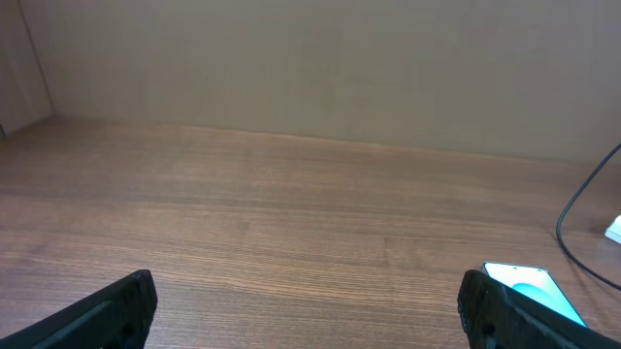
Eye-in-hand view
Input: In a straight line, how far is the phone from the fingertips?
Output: 337 mm, roughly.
